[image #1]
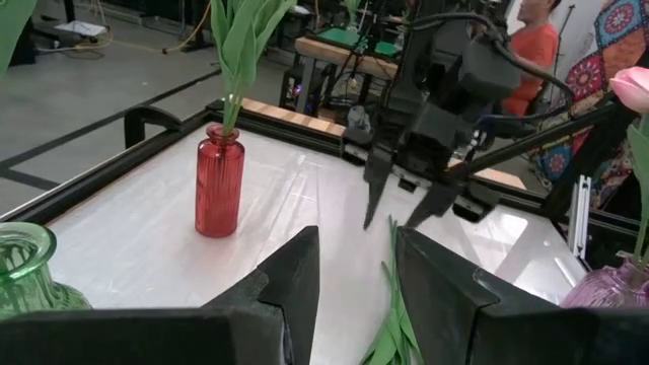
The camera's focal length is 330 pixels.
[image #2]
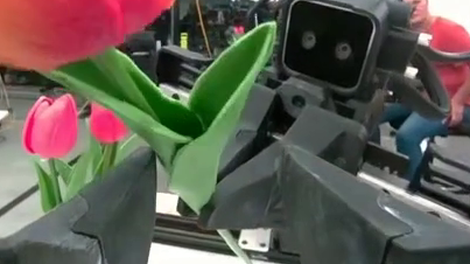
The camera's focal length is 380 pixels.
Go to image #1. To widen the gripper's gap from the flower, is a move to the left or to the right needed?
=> Left
